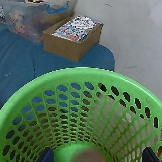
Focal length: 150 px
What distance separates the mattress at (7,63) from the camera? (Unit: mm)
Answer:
646
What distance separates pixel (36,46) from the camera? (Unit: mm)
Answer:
749
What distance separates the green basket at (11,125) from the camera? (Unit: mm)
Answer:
177
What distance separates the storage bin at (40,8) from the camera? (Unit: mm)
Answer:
640
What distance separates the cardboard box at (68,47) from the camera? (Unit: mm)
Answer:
657
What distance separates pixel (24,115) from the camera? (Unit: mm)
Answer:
201
